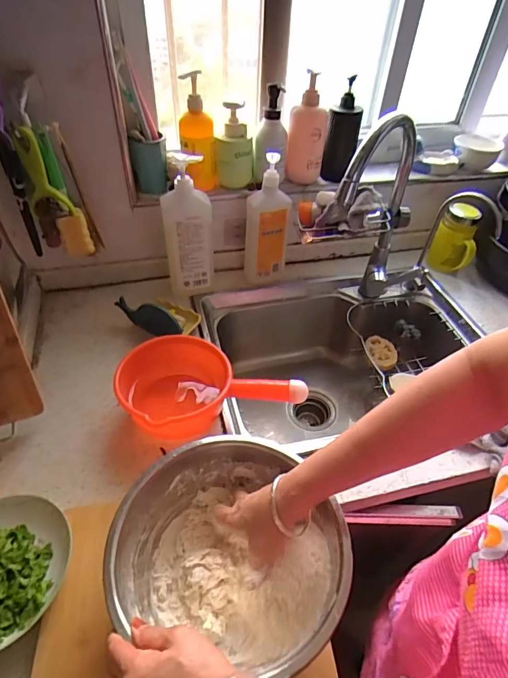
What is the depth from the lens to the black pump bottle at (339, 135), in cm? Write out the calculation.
Edge pixels: (354, 74), (335, 183)
True size parallel to the image plane: about 24.0 cm
Size in pixels = sqrt((354 - 335)^2 + (183 - 74)^2) = 111 px
Focal length: about 420 px
Distance from the camera = focal length * true size / size in pixels = 420 * 24.0 / 111 = 90.8 cm
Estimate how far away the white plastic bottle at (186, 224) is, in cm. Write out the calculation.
Edge pixels: (178, 151), (196, 294)
True size parallel to the image plane: about 28.9 cm
Size in pixels = sqrt((196 - 178)^2 + (294 - 151)^2) = 144 px
Distance from the camera = focal length * true size / size in pixels = 420 * 28.9 / 144 = 84.3 cm
